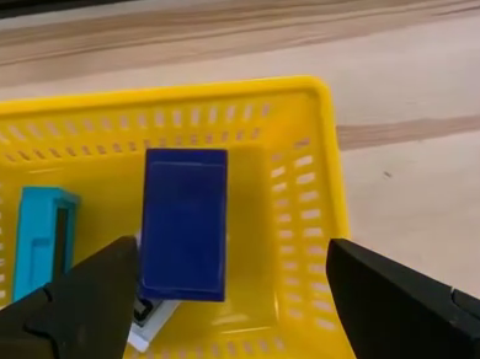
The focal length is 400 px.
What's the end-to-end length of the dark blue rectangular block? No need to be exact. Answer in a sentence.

I'd guess 6 centimeters.

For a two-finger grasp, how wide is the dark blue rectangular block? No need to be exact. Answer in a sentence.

It's about 3 centimeters across.

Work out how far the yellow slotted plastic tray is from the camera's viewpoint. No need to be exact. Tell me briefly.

16 centimeters.

